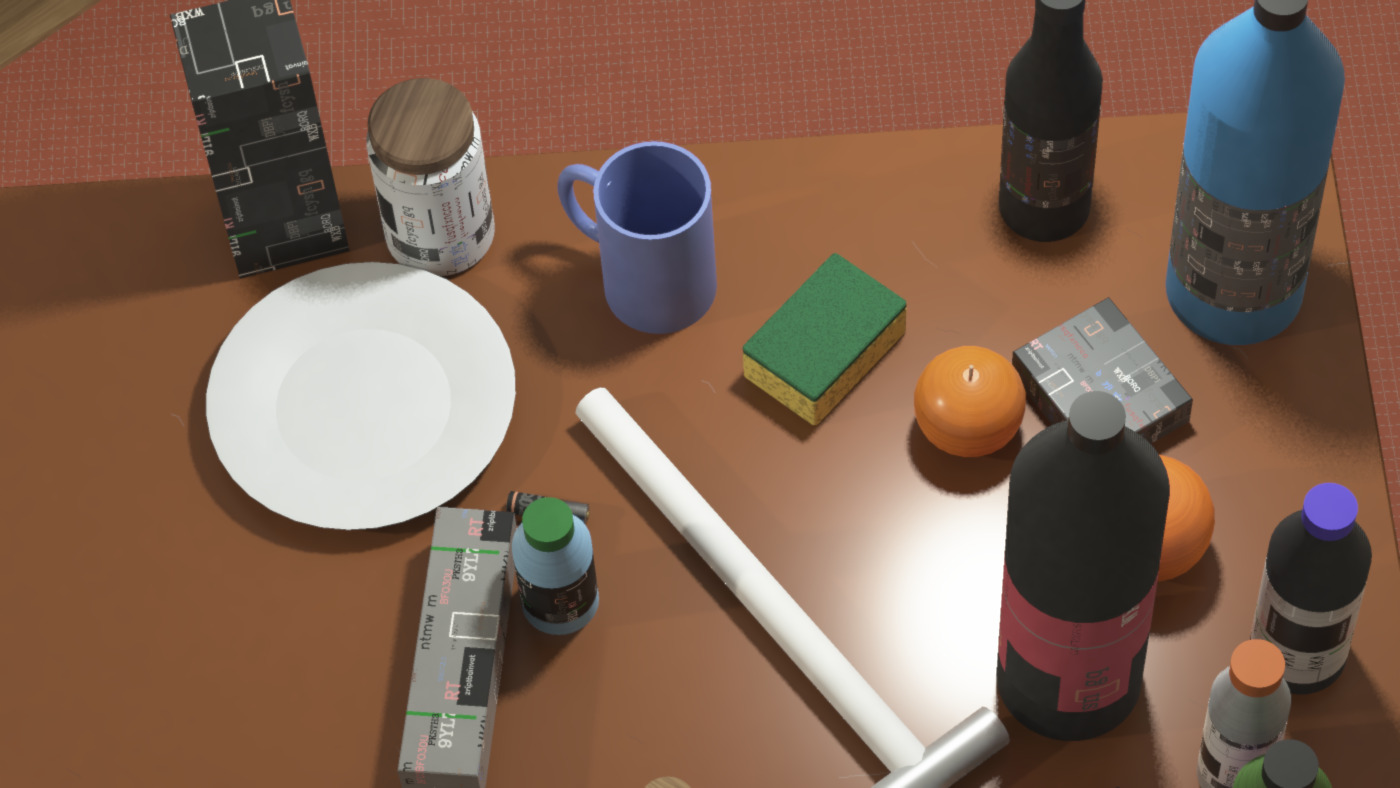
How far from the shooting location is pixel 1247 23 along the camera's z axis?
2.10m

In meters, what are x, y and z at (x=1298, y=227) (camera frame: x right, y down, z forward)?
(0.363, -0.101, 2.216)

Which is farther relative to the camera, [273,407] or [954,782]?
[273,407]

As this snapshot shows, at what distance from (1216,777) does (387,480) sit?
54.7 centimetres

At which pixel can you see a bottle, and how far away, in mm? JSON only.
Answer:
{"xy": [1050, 126], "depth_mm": 2251}

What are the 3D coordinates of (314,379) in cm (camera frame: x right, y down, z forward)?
(-24.5, -0.9, 232.7)

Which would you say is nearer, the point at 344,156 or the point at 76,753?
the point at 76,753

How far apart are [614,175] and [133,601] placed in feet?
1.31

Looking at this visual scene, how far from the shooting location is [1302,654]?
2147mm

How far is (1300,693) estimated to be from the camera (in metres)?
2.19

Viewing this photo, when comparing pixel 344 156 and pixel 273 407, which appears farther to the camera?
pixel 344 156

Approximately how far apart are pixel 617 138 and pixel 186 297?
48.41 inches

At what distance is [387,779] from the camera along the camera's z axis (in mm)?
2187

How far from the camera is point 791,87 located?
11.743ft

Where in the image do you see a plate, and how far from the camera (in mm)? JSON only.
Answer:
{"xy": [360, 395], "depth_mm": 2320}

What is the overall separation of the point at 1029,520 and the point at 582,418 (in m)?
0.40

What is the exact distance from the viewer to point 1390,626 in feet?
7.26

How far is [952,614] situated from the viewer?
2.23 meters

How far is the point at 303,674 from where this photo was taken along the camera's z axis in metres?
2.23
